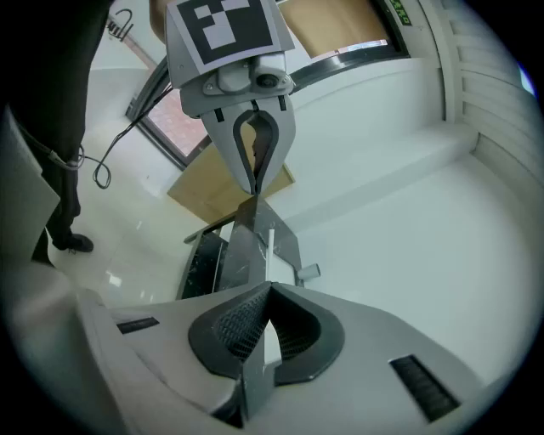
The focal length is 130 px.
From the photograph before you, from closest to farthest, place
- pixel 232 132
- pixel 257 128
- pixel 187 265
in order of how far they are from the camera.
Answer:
pixel 232 132 → pixel 257 128 → pixel 187 265

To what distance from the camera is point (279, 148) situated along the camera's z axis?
0.138 m

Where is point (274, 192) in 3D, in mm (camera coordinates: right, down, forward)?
(39, -282, 1438)

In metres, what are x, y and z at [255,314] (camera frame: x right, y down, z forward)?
(-0.012, 0.074, 0.084)

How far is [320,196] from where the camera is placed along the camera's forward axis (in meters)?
0.992

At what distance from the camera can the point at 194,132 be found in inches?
54.89

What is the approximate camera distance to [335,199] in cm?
89.6

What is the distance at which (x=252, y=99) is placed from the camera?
0.102 meters

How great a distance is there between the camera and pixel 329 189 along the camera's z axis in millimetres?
975

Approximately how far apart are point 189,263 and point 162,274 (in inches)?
11.55

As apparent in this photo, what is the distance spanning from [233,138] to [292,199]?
1090 millimetres

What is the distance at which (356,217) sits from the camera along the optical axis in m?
0.915

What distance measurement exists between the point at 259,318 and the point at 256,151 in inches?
7.28

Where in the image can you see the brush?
(270, 240)

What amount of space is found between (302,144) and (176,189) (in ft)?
4.307

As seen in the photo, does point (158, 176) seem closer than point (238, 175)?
No

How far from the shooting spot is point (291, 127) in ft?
0.417

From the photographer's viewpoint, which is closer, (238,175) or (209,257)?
(238,175)
